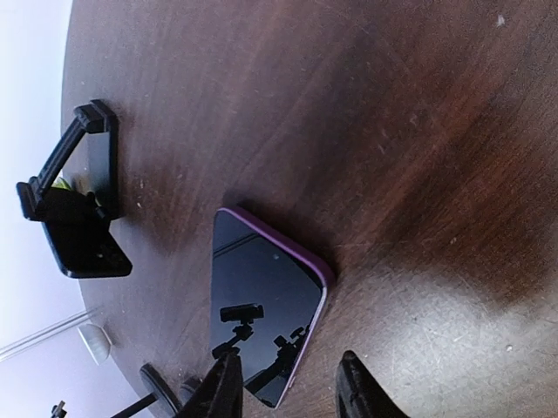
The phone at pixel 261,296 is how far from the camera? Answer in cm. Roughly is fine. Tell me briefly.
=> 14 cm, roughly.
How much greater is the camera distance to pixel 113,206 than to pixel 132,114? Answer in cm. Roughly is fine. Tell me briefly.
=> By about 6 cm.
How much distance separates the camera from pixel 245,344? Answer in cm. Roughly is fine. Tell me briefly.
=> Depth: 17 cm.
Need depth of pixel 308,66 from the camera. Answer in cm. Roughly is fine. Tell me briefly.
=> It's 10 cm away.
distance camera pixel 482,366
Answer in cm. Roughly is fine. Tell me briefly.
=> Close to 9 cm.
